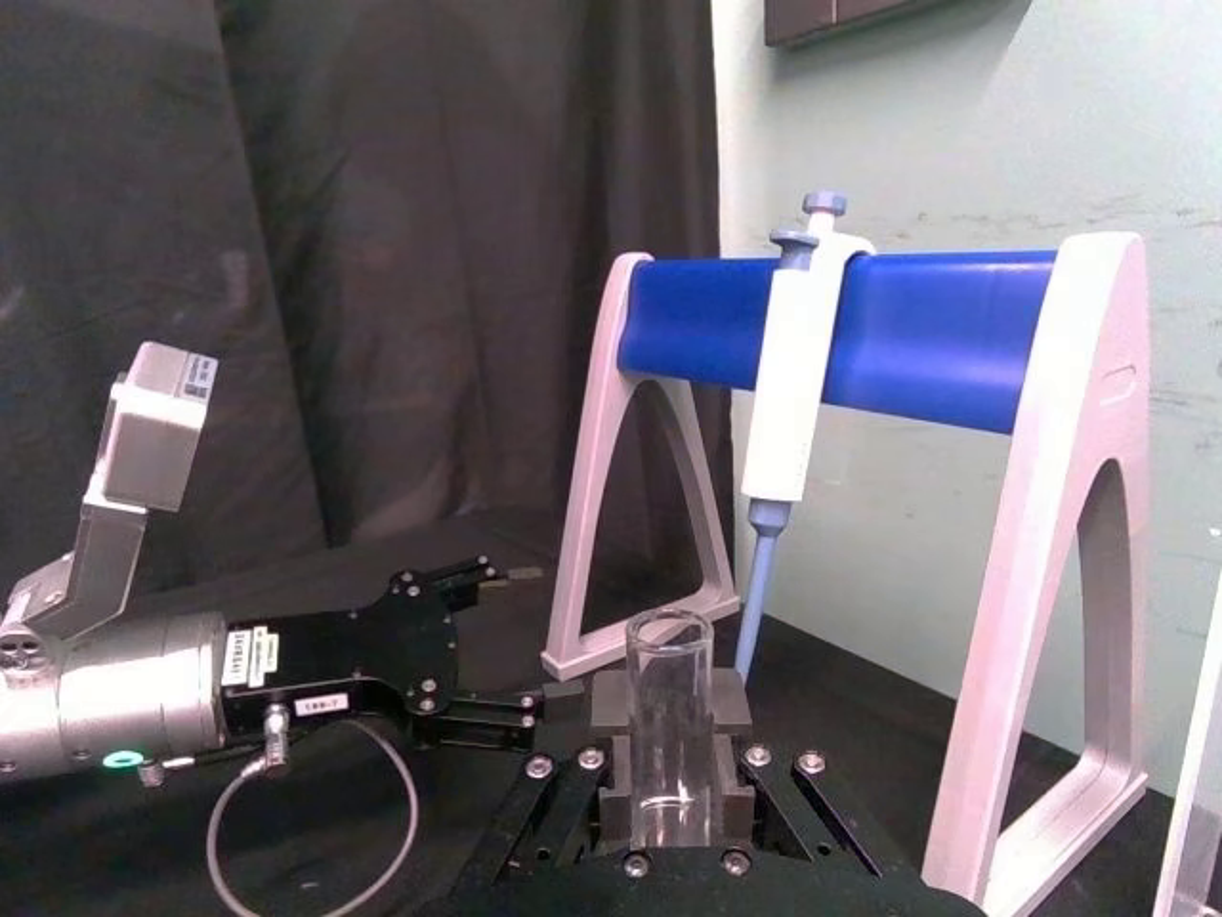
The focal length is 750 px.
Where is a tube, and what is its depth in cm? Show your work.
Position in the image: (673, 673)
Edges: (630, 729), (712, 727)
Size in pixels = sqrt((712 - 630)^2 + (729 - 727)^2) = 82 px
True size ≈ 1.6 cm
Depth = focal length * true size / size in pixels = 750 * 1.6 / 82 = 14.6 cm
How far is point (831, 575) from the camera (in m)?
0.907
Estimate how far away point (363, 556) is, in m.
0.728
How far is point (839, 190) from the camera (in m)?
0.767
